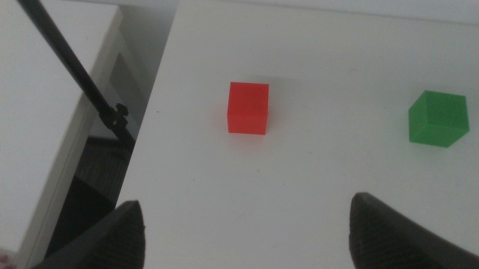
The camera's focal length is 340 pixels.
> Is the red cube at (247, 108) more than 3.1 cm in width?
1: No
2: Yes
2: Yes
> The thin black rod at (75, 68) to the red cube at (247, 108), how far?
1: 10 cm
2: 31 cm
3: 21 cm
4: 14 cm
3: 21 cm
> what is distance of the thin black rod at (75, 68) to the camera
1: 23 cm
2: 41 cm
2: 41 cm
